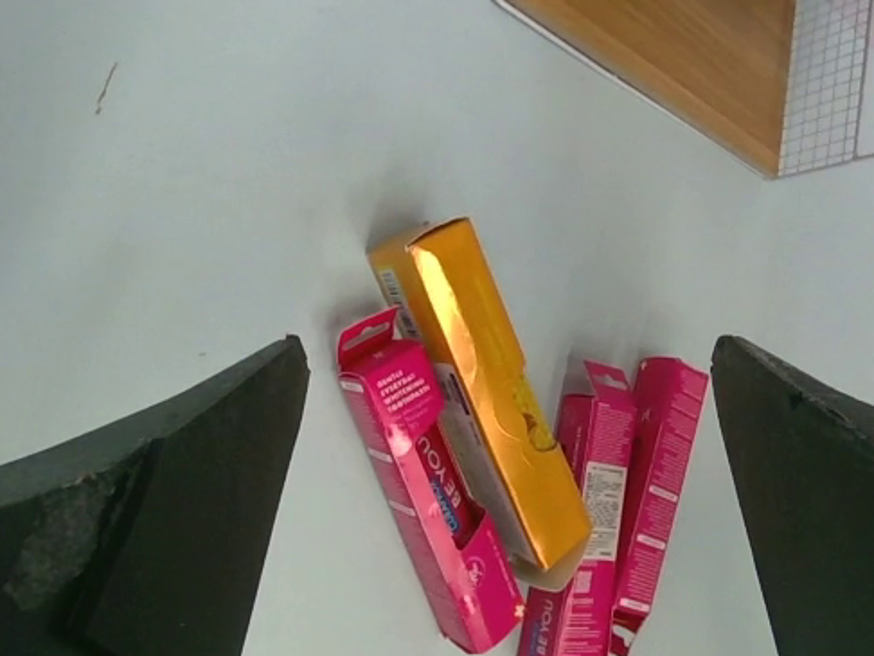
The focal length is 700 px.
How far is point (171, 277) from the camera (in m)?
0.311
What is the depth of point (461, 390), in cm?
34.8
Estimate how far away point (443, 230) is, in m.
0.340
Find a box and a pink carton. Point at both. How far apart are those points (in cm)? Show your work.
Box: pixel (671, 390), depth ≈ 45.3 cm
Pink carton: pixel (391, 387), depth ≈ 33.4 cm
Gap across the image ≈ 16.1 cm
Depth gap = 45.3 - 33.4 = 11.9 cm
Straight-line distance = sqrt(gap across the image^2 + depth gap^2) = sqrt(16.1^2 + 11.9^2) = 20.0 cm
